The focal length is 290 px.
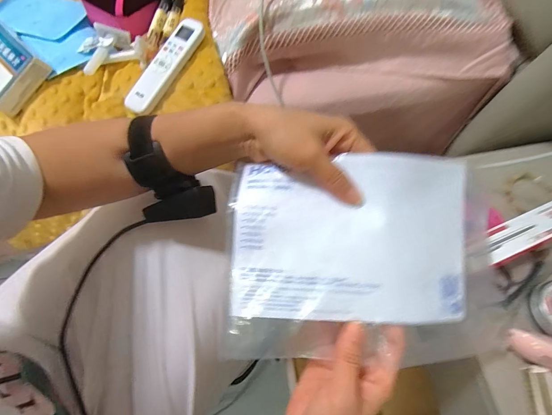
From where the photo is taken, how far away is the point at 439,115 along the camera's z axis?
0.462 meters

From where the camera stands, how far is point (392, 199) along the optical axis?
24.1 centimetres

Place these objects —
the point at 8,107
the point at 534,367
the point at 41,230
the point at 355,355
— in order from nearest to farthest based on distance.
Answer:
the point at 355,355, the point at 534,367, the point at 8,107, the point at 41,230

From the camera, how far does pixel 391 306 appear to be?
239mm

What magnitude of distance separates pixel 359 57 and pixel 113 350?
492 millimetres

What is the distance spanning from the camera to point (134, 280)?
0.326m

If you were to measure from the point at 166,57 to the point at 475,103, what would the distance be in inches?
18.33

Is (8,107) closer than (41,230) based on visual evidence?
Yes

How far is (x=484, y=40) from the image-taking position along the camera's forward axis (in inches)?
15.00

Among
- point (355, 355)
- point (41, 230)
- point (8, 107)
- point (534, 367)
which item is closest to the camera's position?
point (355, 355)

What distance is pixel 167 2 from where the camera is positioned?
418mm

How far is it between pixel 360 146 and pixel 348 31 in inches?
9.36

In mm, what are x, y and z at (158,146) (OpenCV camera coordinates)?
(-103, -54, 251)

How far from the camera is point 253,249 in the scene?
0.242 meters

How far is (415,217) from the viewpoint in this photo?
242 mm

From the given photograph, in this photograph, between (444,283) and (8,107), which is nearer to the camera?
(444,283)

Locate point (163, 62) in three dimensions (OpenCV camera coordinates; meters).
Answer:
(-0.148, -0.191, 0.378)

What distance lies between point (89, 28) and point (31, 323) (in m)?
0.411

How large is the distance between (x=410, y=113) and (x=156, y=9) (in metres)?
0.411

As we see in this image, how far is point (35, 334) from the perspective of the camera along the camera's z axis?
330 mm

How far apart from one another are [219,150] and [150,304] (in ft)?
0.645

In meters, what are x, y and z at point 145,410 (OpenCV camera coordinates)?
(-0.138, 0.214, 0.302)

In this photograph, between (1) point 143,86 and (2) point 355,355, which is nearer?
(2) point 355,355
